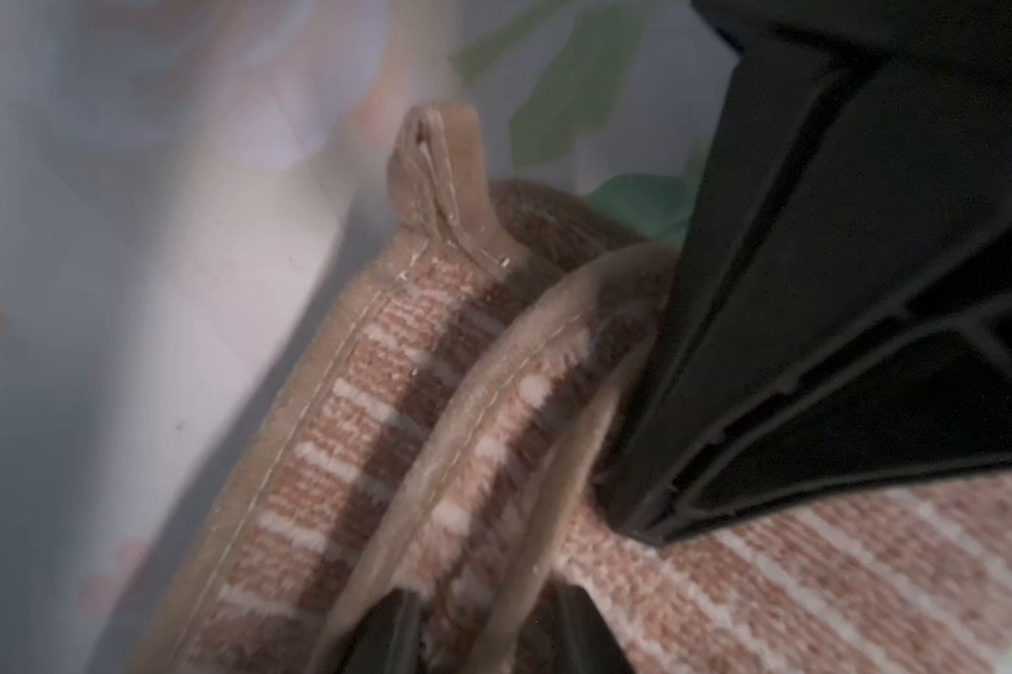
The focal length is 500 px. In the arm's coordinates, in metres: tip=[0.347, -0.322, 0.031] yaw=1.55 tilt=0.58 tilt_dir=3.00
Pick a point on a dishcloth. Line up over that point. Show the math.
Dishcloth: pixel (791, 591)
Going straight down, the gripper lands at: (492, 582)
Offset right in the image ≈ 0.055 m
Offset up in the image ≈ 0.000 m
Image right, in the arm's axes = (cos(yaw), sin(yaw)) = (cos(1.55), sin(1.55)) = (0.021, 1.000)
Image up, in the arm's axes = (-sin(yaw), cos(yaw)) = (-1.000, 0.021)
Move = offset right × image right + offset up × image up = 0.055 × (0.021, 1.000) + 0.000 × (-1.000, 0.021) = (0.001, 0.055) m
New position = tip + move = (0.347, -0.322) + (0.001, 0.055) = (0.348, -0.267) m
Distance to move = √(0.001² + 0.055²) = 0.055 m
Lined up before the move (within 0.02 m)? 0.055 ≥ 0.02, so no
